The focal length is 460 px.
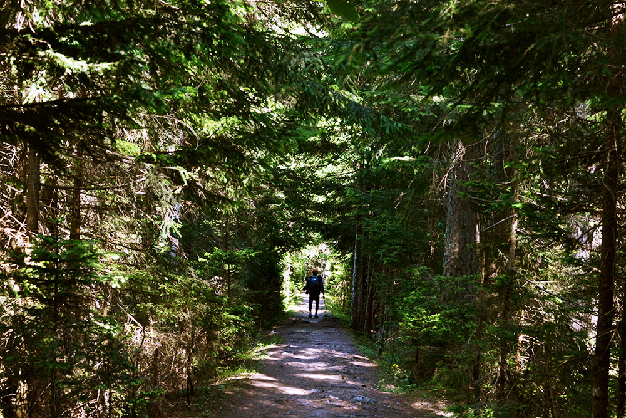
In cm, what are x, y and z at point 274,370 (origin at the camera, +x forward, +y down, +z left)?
(1241, 437, 104)

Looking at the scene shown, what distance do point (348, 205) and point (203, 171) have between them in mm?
13889

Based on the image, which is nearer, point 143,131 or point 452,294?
point 143,131

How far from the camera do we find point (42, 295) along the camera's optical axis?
204 inches

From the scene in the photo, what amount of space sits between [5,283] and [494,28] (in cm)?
600

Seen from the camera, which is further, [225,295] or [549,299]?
[225,295]

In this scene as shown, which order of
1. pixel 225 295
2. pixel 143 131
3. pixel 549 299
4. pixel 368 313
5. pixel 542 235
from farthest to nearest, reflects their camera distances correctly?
pixel 368 313, pixel 225 295, pixel 143 131, pixel 549 299, pixel 542 235

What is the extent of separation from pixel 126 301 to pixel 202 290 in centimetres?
167

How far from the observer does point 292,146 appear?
24.3ft

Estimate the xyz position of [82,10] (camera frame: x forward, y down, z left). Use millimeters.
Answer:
(4754, -2056, 2383)

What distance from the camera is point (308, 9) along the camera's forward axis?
8164 mm

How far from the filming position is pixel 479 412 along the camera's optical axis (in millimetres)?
6211

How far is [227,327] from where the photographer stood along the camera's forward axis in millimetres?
9812

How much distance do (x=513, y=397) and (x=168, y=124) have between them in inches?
257

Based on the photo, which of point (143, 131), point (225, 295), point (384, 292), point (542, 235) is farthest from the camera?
point (384, 292)

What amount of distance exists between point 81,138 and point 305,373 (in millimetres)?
9055

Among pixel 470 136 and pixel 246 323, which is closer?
pixel 470 136

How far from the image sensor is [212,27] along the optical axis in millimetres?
4824

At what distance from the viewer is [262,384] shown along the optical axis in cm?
1077

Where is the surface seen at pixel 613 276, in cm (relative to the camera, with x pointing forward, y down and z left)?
(474, 70, -310)

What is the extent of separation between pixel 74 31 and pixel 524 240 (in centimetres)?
700

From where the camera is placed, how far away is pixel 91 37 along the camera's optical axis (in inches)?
178

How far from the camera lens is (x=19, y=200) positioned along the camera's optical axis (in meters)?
6.90
